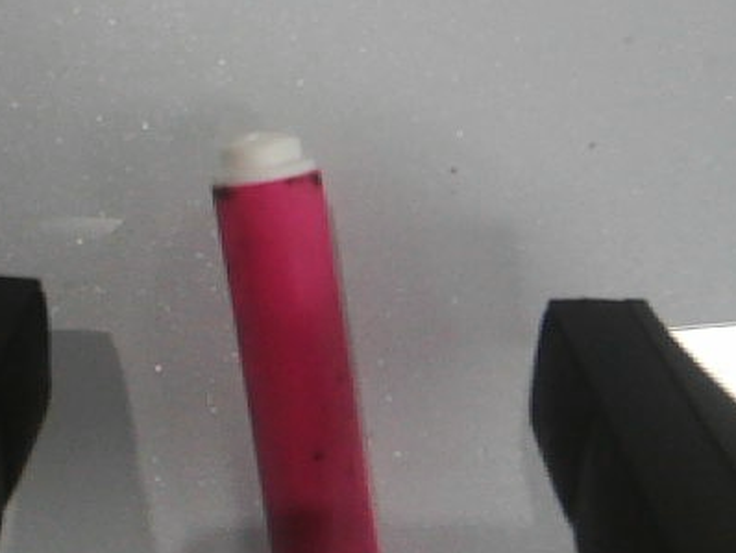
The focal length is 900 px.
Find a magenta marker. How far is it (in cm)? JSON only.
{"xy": [269, 195], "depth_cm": 12.7}
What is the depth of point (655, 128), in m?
0.141
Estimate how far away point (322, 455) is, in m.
0.129
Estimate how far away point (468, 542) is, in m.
0.142
